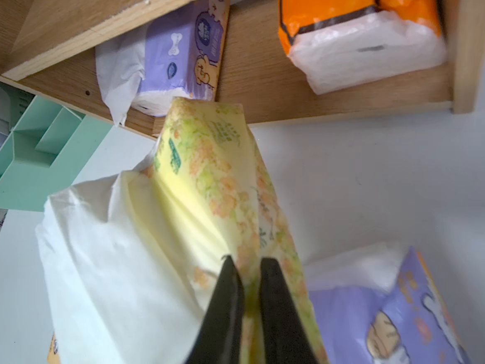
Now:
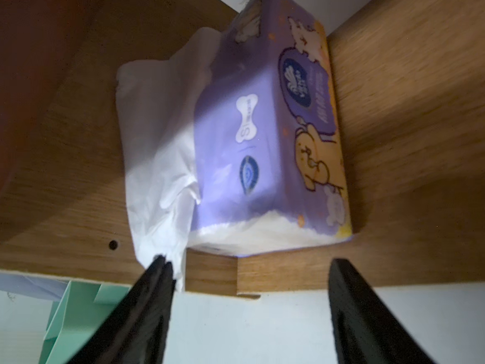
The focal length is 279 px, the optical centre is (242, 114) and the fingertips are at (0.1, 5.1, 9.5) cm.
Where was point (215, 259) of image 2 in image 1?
[142, 115]
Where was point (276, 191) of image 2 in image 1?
[183, 80]
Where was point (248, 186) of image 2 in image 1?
[170, 76]
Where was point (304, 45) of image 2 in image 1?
[214, 10]
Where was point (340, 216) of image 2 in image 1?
[209, 98]
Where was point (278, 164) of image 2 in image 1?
[186, 69]
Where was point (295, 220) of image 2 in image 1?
[189, 94]
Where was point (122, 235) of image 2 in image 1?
[93, 89]
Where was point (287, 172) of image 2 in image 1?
[189, 74]
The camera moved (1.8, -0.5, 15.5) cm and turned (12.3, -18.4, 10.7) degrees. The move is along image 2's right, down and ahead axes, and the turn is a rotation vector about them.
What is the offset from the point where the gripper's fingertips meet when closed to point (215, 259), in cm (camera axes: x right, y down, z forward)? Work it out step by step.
Match in image 1: (142, 115)
Lens distortion: small, but non-square pixels can throw off triangulation
Depth ≈ 18.9 cm
Right of the camera ≈ -1.8 cm
Down from the camera ≈ 9.1 cm
Offset = (right, down, depth) − fingertips = (-1.8, 9.1, 18.9) − (0.1, 5.1, 9.5) = (-1.9, 4.0, 9.4) cm
Is that point where the fingertips would close? no
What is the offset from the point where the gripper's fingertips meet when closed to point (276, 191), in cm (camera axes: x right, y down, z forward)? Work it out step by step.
Match in image 1: (183, 80)
Lens distortion: small, but non-square pixels can throw off triangulation
Depth ≈ 11.0 cm
Right of the camera ≈ 1.3 cm
Down from the camera ≈ 2.8 cm
Offset = (right, down, depth) − fingertips = (1.3, 2.8, 11.0) − (0.1, 5.1, 9.5) = (1.2, -2.3, 1.5) cm
Is that point where the fingertips would close? no
